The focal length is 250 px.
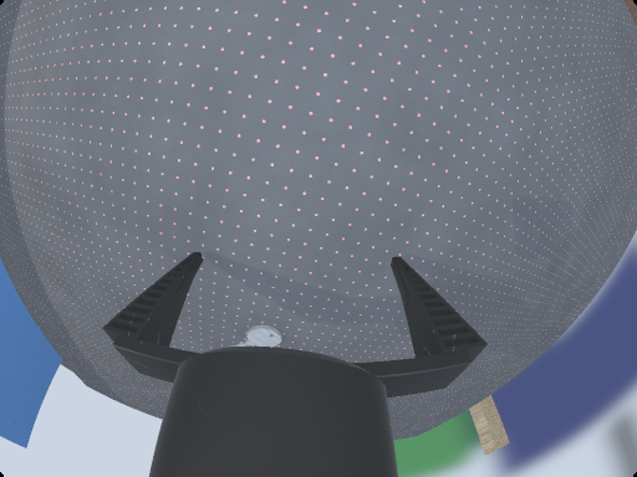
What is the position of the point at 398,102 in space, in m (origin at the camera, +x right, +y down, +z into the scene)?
(0.037, -0.062, 0.096)

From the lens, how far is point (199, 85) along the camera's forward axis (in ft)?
0.283

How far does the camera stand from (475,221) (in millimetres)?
133

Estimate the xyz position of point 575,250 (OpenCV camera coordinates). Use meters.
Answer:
(0.273, 0.013, 0.158)

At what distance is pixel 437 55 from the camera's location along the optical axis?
3.24 inches

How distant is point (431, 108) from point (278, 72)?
2.84 inches

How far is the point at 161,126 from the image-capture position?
0.308 feet

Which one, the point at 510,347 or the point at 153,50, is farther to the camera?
the point at 510,347

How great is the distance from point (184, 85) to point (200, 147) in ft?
0.105

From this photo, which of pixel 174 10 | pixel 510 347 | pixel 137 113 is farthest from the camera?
pixel 510 347

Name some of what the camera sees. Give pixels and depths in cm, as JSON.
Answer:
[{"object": "key", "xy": [261, 337], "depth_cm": 17.5}]

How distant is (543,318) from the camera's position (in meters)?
0.221

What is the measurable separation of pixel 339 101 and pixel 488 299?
7.87 inches

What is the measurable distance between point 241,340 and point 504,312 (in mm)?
254

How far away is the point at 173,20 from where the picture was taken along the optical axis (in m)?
0.066

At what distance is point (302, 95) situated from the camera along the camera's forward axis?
0.307 feet

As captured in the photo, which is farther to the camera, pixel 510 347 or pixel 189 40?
pixel 510 347

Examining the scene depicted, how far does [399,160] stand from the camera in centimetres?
11.2
